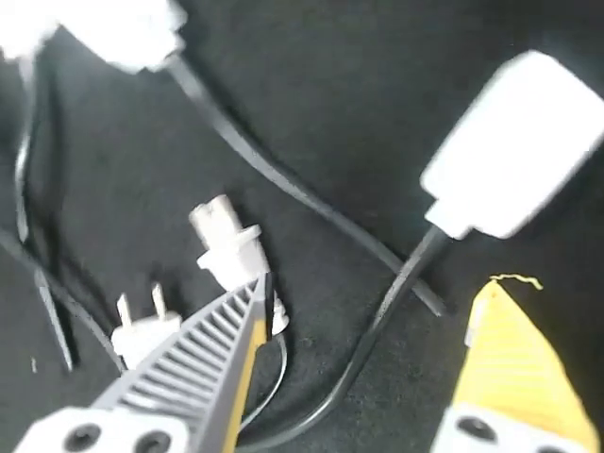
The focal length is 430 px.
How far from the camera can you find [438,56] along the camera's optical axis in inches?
5.88

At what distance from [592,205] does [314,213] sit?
0.09m

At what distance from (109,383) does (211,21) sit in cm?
14.9

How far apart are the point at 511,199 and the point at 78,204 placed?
15.8cm

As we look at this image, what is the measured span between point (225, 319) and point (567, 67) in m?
0.14

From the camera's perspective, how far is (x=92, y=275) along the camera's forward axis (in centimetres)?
17.5

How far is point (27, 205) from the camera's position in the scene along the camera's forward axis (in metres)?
0.18

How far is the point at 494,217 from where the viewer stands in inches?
5.26

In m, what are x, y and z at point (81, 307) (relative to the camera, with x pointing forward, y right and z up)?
(0.176, -0.086, -0.035)

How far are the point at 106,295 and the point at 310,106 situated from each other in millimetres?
111

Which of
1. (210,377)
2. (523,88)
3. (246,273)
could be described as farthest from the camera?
(246,273)

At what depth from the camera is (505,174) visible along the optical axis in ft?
0.43

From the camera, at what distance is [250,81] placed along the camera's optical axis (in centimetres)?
16.0

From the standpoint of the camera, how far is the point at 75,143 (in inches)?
6.80

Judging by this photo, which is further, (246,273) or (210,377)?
(246,273)

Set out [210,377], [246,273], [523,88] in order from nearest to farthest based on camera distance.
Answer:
[210,377] < [523,88] < [246,273]

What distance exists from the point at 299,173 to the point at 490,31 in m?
0.08

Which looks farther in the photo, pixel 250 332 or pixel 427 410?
pixel 427 410

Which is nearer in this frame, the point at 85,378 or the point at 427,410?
the point at 427,410

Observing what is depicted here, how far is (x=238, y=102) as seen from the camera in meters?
0.16

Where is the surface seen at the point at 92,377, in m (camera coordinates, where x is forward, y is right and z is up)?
(0.177, -0.082, -0.065)

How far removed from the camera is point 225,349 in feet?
0.31

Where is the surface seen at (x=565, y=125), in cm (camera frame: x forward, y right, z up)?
(12.5, 7.9, 2.8)
